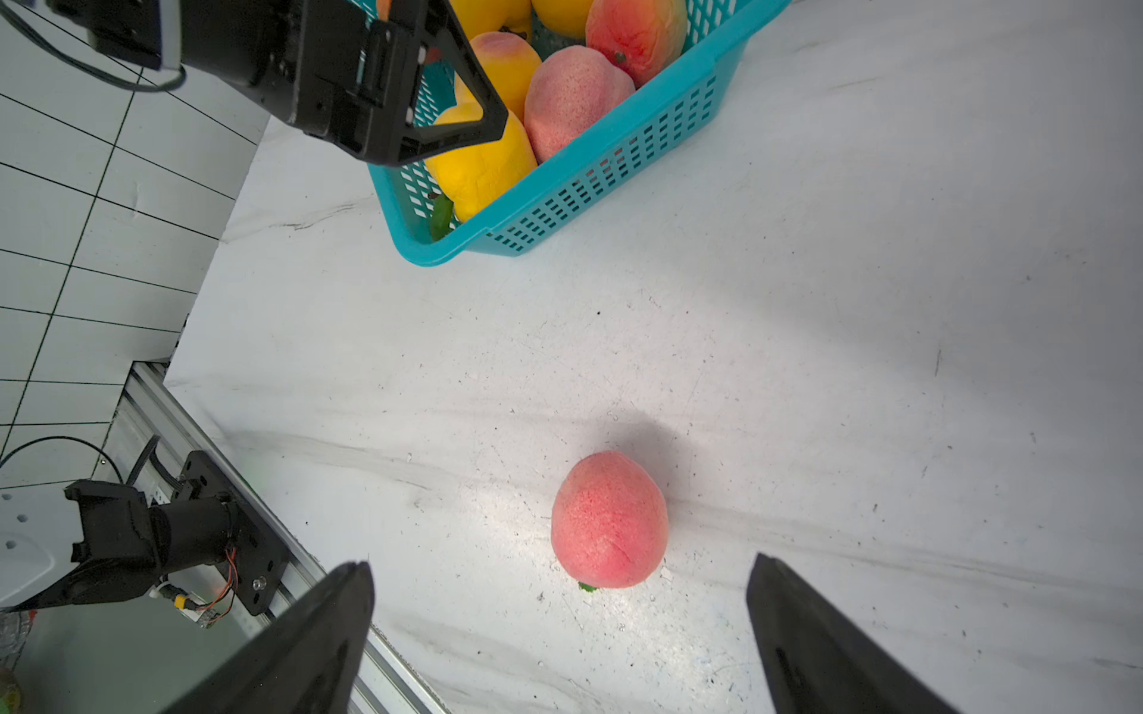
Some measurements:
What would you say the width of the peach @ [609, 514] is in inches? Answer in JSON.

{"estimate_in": 2.7}

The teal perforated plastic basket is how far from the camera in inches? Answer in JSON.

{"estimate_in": 7.8}

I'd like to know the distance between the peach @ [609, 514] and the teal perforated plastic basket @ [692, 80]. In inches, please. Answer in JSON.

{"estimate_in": 8.5}

